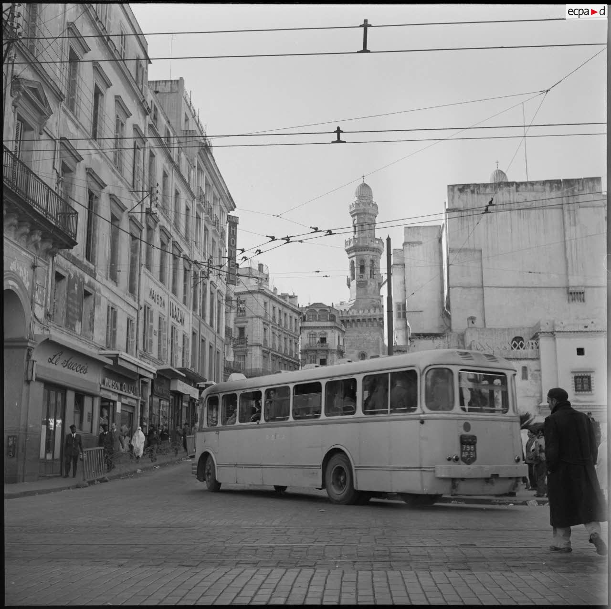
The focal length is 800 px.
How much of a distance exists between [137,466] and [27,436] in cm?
784

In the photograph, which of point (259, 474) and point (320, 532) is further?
point (259, 474)

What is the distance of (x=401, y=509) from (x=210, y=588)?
845 cm

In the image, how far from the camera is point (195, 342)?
48.5m

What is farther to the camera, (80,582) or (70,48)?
(70,48)

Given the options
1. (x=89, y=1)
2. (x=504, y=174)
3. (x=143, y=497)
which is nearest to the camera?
(x=89, y=1)

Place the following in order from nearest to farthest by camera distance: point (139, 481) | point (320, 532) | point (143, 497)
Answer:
point (320, 532), point (143, 497), point (139, 481)

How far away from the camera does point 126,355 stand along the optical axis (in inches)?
1199

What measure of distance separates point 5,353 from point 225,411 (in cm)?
644

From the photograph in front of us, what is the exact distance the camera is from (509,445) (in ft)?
46.3

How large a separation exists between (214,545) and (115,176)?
23.6 meters

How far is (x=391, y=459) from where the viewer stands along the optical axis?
1409 centimetres

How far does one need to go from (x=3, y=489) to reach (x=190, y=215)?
41.1 m

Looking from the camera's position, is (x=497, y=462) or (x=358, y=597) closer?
(x=358, y=597)

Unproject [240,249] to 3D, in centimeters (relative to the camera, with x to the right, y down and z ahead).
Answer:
(-225, -190, 2784)

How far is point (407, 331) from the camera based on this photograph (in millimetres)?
67625

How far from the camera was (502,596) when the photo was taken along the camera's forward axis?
5918mm

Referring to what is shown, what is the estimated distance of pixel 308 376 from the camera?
16.6 metres

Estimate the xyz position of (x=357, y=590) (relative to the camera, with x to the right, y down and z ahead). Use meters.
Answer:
(0.40, 2.21, 6.19)

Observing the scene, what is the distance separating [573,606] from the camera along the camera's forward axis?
5391mm

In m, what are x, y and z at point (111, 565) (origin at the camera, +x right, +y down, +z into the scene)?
(-1.82, 2.45, 7.50)

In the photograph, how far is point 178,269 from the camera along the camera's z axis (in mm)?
42781

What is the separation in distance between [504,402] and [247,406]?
21.1 ft
